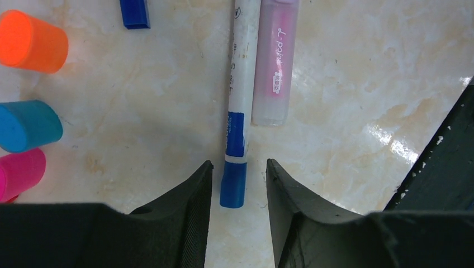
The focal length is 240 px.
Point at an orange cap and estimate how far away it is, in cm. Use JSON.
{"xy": [31, 42], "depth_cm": 11.2}
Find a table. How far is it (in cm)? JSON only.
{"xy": [363, 84], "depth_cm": 17.5}
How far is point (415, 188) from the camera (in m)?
0.20
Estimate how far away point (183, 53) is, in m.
0.15
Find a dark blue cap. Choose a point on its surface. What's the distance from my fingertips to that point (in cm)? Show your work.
Where the fingertips would meet: pixel (240, 165), depth ≈ 14.9 cm
Dark blue cap: pixel (134, 14), depth ≈ 13.3 cm
Forward = object depth − fingertip depth = 13.3 − 14.9 = -1.6 cm
Right of the fingertips ≈ -5.9 cm
Down from the fingertips ≈ -8.6 cm
Distance = √(forward² + right² + down²) = √((-1.6)² + (-5.9)² + (-8.6)²) = 10.6 cm
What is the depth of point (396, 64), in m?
0.18
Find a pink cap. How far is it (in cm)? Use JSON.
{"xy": [19, 173], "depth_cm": 12.7}
